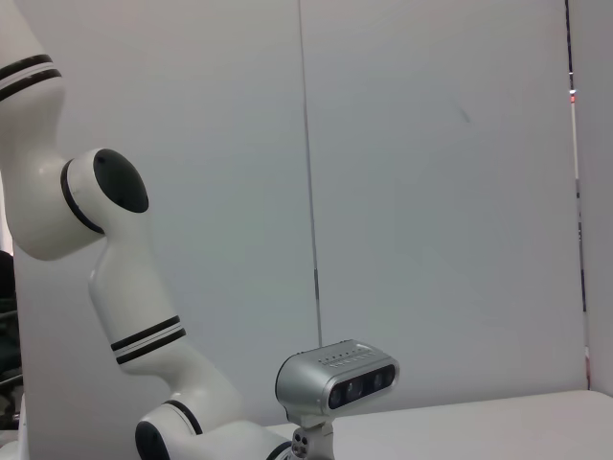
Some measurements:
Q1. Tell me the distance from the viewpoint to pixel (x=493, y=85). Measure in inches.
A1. 34.3 in from the camera.

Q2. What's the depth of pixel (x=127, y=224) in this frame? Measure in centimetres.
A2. About 49.5 cm.

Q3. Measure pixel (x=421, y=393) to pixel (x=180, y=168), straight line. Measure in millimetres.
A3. 502 mm or so.

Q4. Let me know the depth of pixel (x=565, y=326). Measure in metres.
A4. Looks like 0.916 m.

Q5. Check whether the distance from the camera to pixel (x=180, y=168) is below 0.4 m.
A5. No.

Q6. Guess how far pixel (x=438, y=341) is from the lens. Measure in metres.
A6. About 0.900 m from the camera.

